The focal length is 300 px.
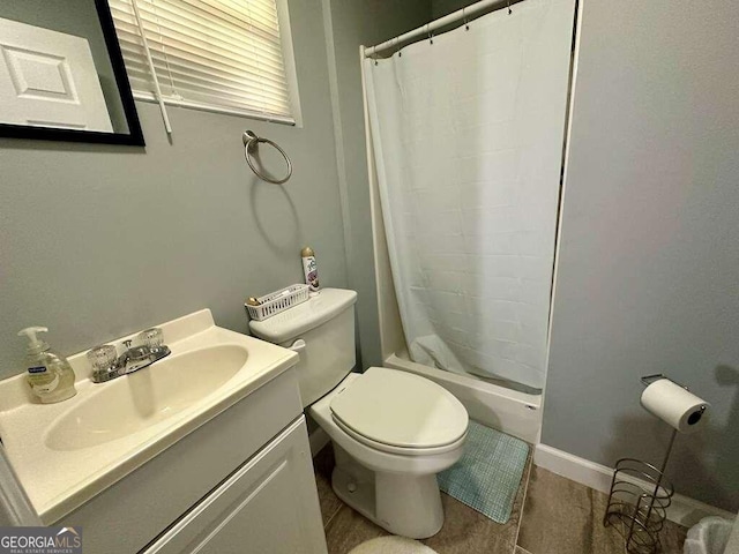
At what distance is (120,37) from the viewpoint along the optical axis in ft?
2.51

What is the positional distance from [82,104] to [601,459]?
1966mm

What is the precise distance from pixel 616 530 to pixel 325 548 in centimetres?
101

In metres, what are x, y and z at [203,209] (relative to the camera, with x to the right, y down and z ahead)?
(-0.51, -0.21, 0.91)

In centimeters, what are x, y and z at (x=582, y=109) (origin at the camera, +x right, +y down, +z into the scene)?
(66, -52, 91)

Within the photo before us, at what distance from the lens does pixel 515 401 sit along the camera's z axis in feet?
4.39

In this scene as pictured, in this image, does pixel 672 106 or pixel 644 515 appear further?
pixel 644 515

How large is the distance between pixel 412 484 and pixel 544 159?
1.21 metres

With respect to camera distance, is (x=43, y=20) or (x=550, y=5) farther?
(x=550, y=5)

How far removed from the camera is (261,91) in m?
1.08

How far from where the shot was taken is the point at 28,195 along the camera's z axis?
2.06 ft

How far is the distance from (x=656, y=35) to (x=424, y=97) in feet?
2.31

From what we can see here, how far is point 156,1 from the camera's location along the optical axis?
2.66ft

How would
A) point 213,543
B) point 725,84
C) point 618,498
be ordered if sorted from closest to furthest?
point 213,543 → point 725,84 → point 618,498

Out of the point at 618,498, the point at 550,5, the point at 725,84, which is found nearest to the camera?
the point at 725,84

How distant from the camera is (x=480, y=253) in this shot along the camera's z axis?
129cm

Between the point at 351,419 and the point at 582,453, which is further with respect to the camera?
the point at 582,453

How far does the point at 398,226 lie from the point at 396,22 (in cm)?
104

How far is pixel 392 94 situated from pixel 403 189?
41cm

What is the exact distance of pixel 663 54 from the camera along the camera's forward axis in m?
0.79

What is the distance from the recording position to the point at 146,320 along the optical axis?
0.82 metres

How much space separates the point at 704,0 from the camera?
73 centimetres

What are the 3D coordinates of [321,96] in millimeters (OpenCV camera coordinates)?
(-200, -755, 1238)
